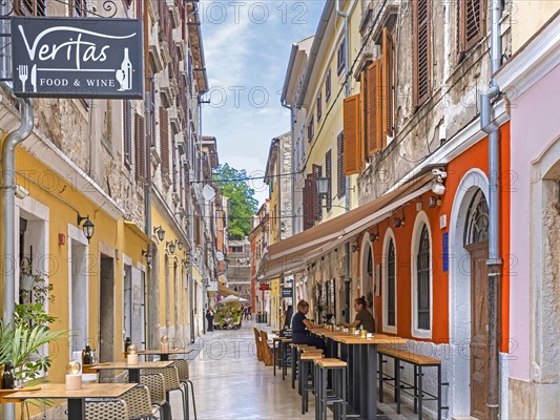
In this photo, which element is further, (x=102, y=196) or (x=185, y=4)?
(x=185, y=4)

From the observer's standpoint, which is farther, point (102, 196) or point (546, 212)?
point (102, 196)

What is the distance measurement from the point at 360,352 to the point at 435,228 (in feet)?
6.76

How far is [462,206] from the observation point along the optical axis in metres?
9.98

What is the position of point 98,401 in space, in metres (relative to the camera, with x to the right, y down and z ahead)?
(-1.45, 1.53, 6.38)

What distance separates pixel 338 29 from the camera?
2072 centimetres

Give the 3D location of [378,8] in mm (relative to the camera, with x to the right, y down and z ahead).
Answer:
(1847, -3764, 15032)

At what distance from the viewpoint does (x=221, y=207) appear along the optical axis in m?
73.5

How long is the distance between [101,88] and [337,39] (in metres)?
14.9

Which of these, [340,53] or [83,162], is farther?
[340,53]

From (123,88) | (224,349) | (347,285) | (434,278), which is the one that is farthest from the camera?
(224,349)

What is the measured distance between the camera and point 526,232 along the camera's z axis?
752 cm

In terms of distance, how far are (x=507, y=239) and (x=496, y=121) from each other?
124cm

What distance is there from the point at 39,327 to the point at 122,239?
687cm

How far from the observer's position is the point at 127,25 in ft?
22.2

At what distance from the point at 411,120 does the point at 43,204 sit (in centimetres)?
614

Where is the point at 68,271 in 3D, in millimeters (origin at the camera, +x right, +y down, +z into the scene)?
(-2560, 745, 9678)

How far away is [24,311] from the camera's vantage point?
712 centimetres

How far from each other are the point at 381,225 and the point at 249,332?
31895mm

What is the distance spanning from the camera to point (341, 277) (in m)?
20.2

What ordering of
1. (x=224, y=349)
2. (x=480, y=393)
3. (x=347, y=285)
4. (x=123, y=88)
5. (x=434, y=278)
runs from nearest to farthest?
(x=123, y=88), (x=480, y=393), (x=434, y=278), (x=347, y=285), (x=224, y=349)

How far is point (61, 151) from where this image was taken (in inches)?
344

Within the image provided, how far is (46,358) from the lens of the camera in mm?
7150
